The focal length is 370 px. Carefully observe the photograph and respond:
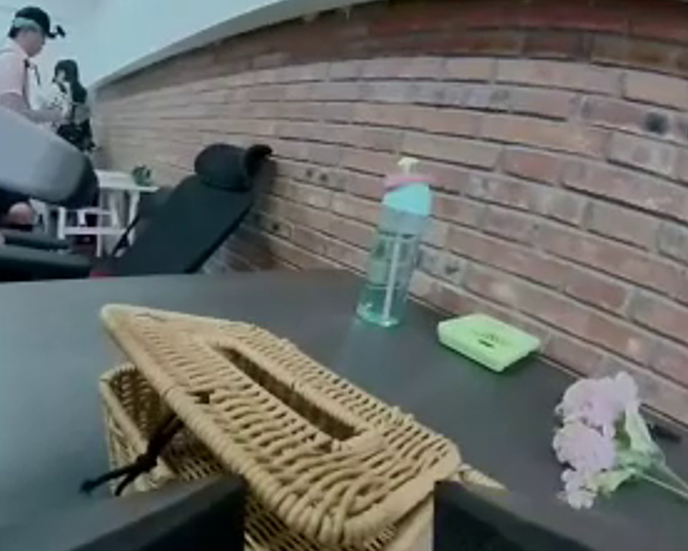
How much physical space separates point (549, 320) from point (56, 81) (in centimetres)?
443.6

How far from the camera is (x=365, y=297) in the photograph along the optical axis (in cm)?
64.8

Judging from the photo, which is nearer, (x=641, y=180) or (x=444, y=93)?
(x=641, y=180)

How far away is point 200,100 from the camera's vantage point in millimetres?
1565

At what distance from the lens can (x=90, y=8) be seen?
317.2 cm

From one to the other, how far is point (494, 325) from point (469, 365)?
138mm

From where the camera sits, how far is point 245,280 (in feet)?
2.332

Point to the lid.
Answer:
[277,397]

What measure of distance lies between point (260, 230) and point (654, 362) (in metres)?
1.115

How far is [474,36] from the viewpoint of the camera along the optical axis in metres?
0.704

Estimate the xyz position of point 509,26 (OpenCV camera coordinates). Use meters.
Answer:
(0.328, -0.504, 0.650)

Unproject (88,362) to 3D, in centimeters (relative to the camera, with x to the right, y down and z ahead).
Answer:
(-27.2, 8.9, 34.9)

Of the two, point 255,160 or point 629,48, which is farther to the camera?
point 255,160

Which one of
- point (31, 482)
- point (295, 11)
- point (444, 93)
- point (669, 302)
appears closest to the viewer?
point (31, 482)

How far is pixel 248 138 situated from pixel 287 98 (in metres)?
0.239

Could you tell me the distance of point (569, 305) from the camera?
0.604 meters

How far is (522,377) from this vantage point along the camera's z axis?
535 mm

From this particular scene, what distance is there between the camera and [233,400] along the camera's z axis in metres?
0.125
